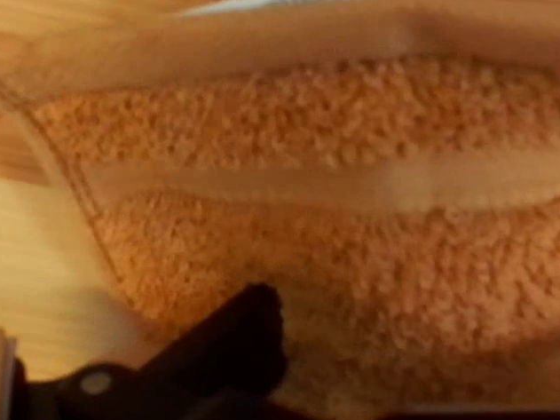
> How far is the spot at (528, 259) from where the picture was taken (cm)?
~13.0 centimeters.
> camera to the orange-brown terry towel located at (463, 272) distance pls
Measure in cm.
~13.3 centimeters.
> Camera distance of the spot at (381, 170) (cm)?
~13.0 centimeters.
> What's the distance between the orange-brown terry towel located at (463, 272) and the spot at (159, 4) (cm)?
~8.5 centimeters.
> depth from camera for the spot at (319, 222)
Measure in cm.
~13.9 centimeters.
